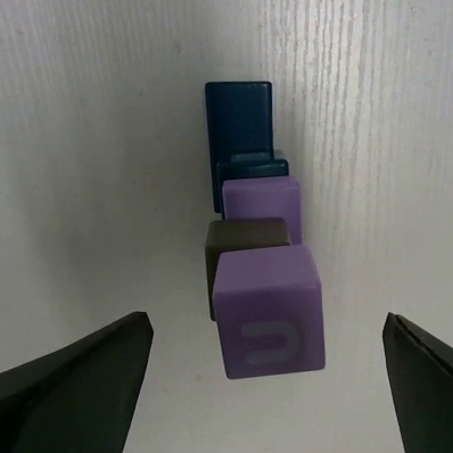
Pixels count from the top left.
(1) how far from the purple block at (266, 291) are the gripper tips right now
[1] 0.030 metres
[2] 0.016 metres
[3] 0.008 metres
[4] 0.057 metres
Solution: 1
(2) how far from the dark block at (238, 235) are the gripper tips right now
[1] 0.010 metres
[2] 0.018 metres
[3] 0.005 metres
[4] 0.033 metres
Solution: 4
